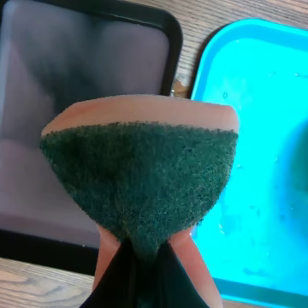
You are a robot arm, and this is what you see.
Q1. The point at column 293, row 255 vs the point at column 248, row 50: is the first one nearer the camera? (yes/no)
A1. No.

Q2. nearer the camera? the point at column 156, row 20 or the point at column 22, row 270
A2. Comparing the point at column 156, row 20 and the point at column 22, row 270, the smaller distance from the camera belongs to the point at column 156, row 20.

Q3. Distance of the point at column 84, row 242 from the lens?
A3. The distance from the camera to the point at column 84, row 242 is 32.7 centimetres.

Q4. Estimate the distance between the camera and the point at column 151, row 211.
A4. Relative to the camera, the point at column 151, row 211 sits at a depth of 8.0 centimetres.

